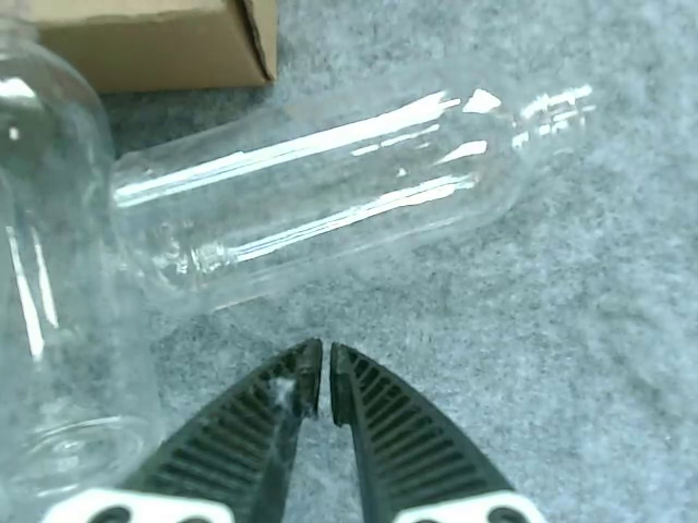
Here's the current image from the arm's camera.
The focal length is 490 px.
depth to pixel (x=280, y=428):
9.5 cm
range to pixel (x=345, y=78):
14.7 cm
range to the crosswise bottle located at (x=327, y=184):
14.2 cm
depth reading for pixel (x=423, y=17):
14.8 cm
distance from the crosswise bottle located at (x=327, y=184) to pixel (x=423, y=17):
5.9 cm
